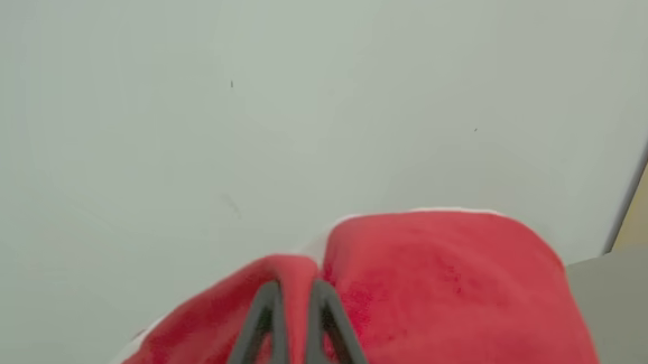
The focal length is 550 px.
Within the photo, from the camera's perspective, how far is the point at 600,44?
1.319m

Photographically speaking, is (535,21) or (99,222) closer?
(99,222)

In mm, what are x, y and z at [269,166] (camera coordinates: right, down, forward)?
(-79, -22, 803)

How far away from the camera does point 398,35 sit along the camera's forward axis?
35.03 inches

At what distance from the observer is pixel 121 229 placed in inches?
26.56

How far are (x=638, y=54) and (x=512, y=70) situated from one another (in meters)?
0.540

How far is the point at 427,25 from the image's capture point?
36.50 inches

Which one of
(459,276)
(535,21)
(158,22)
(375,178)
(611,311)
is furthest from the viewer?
(535,21)

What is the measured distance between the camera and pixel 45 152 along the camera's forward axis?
1.936 ft

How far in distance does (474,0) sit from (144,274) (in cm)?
70.9

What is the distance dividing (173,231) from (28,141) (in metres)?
0.219

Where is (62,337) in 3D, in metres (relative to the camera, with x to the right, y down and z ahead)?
(-0.336, 0.199, 0.659)

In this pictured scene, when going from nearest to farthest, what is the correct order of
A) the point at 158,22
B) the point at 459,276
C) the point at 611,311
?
1. the point at 459,276
2. the point at 158,22
3. the point at 611,311

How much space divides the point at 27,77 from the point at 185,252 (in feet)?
0.996

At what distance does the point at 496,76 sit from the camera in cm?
109.5

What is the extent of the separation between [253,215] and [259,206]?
16 millimetres

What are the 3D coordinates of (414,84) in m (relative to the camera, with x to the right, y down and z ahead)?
(0.149, -0.160, 0.951)

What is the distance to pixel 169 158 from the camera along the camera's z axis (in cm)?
69.4

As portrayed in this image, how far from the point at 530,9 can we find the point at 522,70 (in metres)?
0.114

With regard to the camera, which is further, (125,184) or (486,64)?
(486,64)

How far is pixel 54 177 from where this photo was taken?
0.604 metres

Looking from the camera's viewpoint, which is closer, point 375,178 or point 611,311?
point 611,311

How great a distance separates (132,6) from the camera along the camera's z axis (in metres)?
0.612
